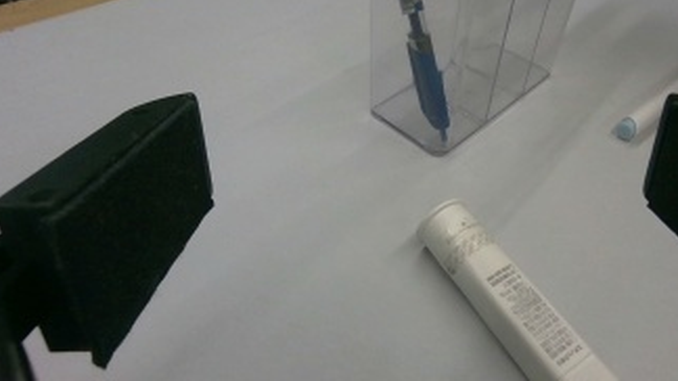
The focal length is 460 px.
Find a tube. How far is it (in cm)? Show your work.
Position in the image: (507, 296)
Endpoints: (487, 328), (534, 286)
Size in the image = sqrt((534 - 487)^2 + (328 - 286)^2) = 63 px
Physical size: about 2.4 cm
Distance = focal length * physical size / size in the image = 460 * 2.4 / 63 = 17.5 cm
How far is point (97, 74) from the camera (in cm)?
30.5
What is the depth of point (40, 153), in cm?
24.8
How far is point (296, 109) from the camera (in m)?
0.285
